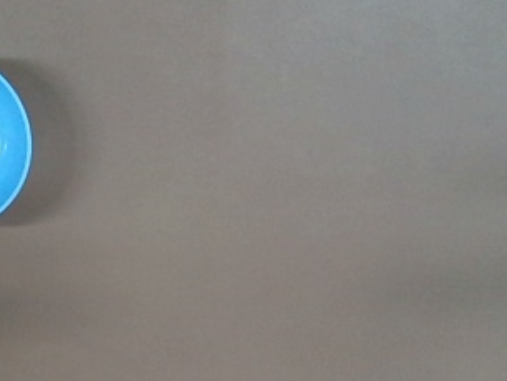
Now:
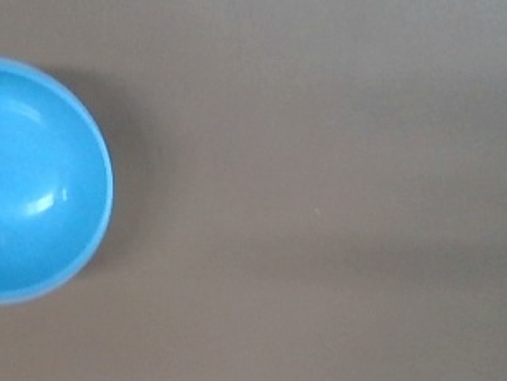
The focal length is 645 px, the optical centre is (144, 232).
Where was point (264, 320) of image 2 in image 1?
[180, 252]
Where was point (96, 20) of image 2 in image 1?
[20, 20]
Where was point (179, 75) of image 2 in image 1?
[86, 56]
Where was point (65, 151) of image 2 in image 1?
[1, 117]
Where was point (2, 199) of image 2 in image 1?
out of view
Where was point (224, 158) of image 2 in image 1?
[129, 118]
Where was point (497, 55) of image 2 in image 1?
[337, 19]
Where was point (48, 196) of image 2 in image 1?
out of view
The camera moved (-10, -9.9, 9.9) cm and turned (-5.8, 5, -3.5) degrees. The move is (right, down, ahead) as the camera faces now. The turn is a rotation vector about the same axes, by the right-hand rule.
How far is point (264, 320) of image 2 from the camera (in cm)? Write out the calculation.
In image 1: (180, 252)
Lens distortion: small
Without the rotation = (180, 252) rotated by (5.8, -5, 3.5) degrees = (124, 187)
Parallax in x = 124 - 264 = -140 px
Pixels from centre = 124 - 144 = -20 px
Depth = (focal length * move right - pixels from centre * move ahead) / parallax = (645 * (-10) - (-20) * 9.9) / (-140) = (-6450 - (-198)) / (-140) = -6252 / (-140) = 44.7 cm
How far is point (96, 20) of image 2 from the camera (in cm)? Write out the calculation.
In image 1: (20, 20)
Lens distortion: small
Without the rotation = (20, 20) rotated by (5.8, -5, 3.5) degrees = (-30, -70)
Parallax in x = -30 - 96 = -126 px
Pixels from centre = -30 - 144 = -174 px
Depth = (focal length * move right - pixels from centre * move ahead) / parallax = (645 * (-10) - (-174) * 9.9) / (-126) = (-6450 - (-1722.6)) / (-126) = -4727.4 / (-126) = 37.5 cm
